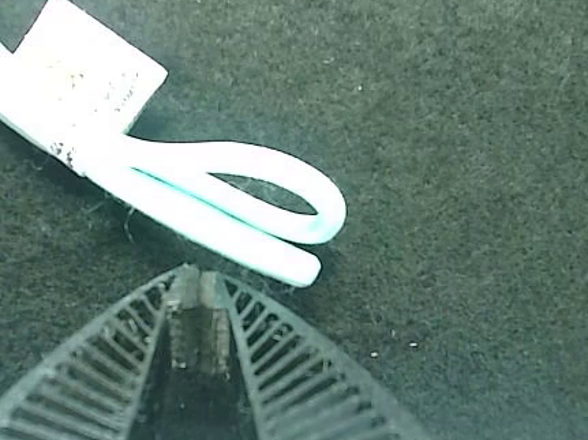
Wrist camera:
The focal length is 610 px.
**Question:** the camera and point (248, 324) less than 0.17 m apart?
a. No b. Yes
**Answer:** b. Yes

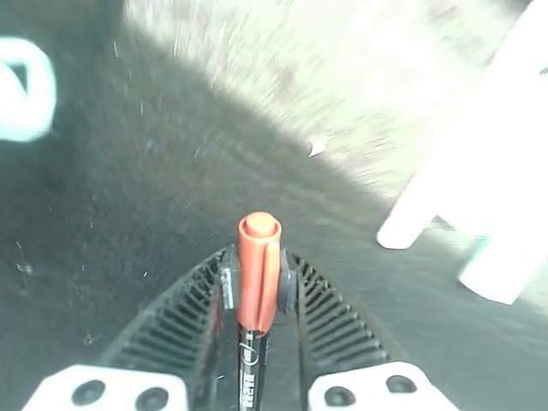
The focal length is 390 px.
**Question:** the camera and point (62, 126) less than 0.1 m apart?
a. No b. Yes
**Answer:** a. No

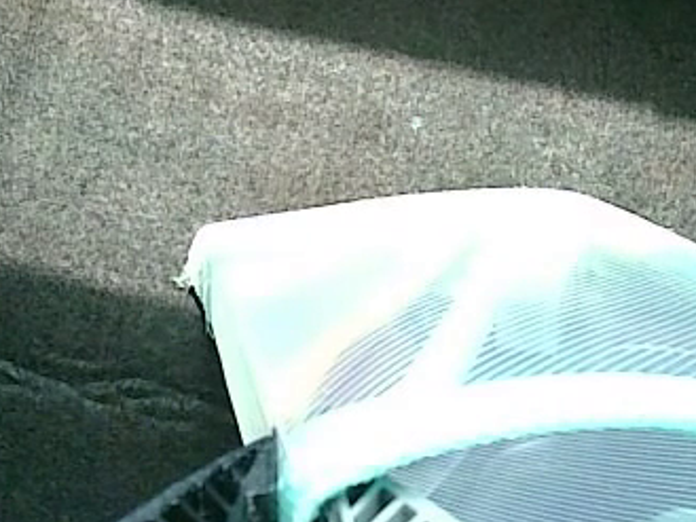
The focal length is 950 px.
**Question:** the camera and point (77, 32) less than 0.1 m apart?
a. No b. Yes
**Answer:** a. No

